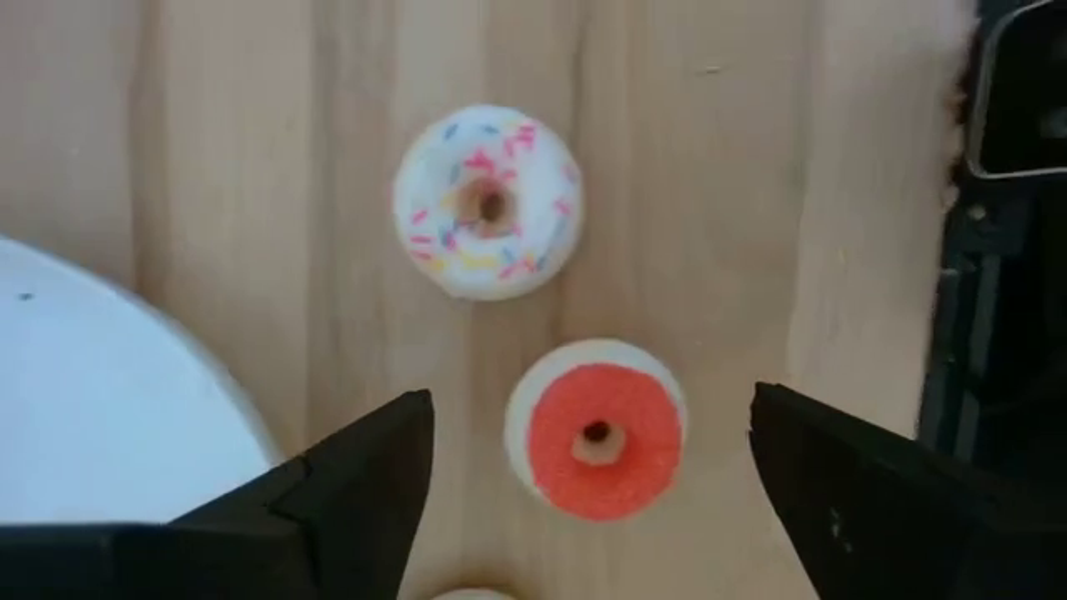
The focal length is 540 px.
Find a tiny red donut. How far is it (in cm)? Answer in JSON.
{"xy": [606, 392], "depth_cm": 14.3}
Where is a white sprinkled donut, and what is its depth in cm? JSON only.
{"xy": [487, 185], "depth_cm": 13.9}
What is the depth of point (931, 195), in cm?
16.5
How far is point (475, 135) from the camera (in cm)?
14.0
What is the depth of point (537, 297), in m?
0.160
